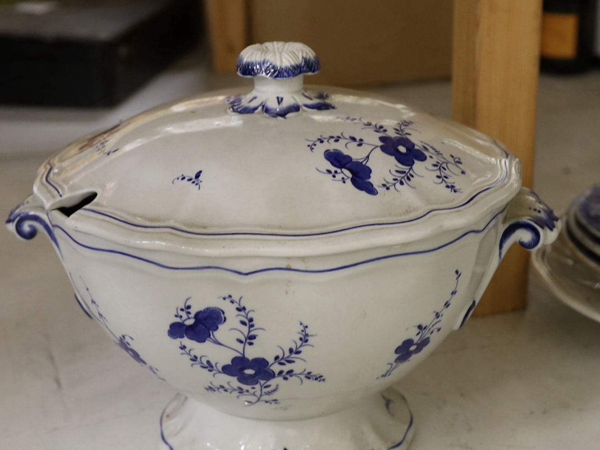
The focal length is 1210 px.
3D dist the tureen lid at (x=276, y=168) to the blue and white tureen at (x=281, y=265): 6.9 centimeters
measured distance the pedestal foot of tureen at (x=286, y=446) to the surface at (x=14, y=305): 38.2 centimeters
the tureen lid at (x=276, y=168) z-depth: 72.3 centimeters
the blue and white tureen at (x=281, y=265) observed depth: 68.5 centimeters
the surface at (x=108, y=385) observed depth: 96.4 centimeters
which nearer the surface at (x=574, y=323) vs the pedestal foot of tureen at (x=286, y=446): the pedestal foot of tureen at (x=286, y=446)
